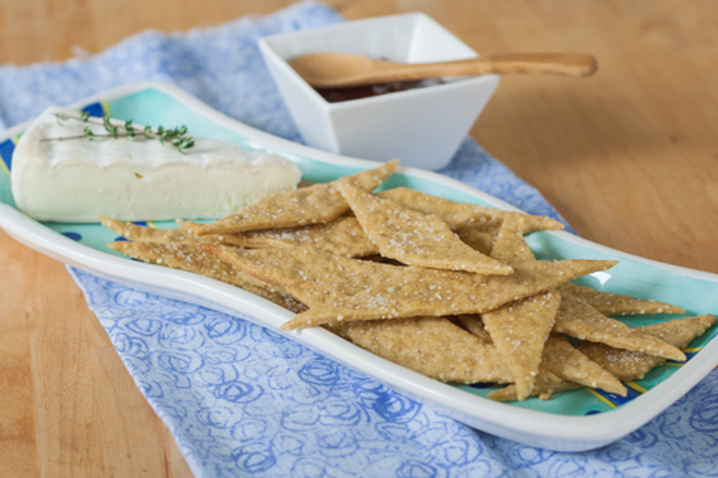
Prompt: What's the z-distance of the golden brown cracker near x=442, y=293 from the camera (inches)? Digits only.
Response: 13.1

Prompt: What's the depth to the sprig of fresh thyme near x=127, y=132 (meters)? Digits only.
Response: 0.414

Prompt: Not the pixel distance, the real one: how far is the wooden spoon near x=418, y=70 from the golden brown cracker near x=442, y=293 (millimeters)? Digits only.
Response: 137

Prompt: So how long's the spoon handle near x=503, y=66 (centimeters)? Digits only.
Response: 8.6

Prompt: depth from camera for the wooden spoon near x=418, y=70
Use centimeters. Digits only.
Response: 43.9

